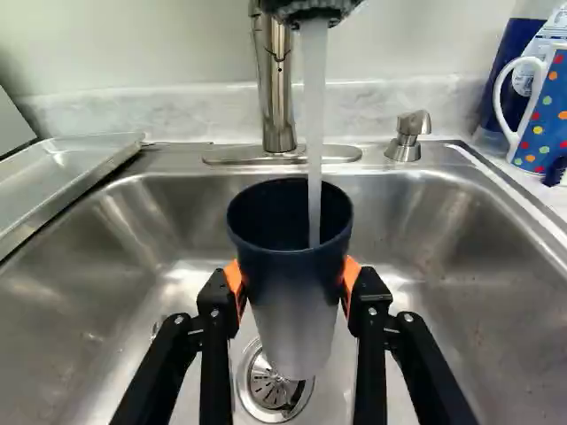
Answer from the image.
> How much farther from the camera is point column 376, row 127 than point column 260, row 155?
5.1 cm
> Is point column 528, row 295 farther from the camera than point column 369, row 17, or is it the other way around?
Point column 369, row 17
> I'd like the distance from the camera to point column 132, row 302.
35.0 cm
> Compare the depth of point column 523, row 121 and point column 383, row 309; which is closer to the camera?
Point column 383, row 309
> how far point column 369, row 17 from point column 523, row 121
26.6 cm
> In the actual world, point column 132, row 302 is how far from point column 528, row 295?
52.8 cm
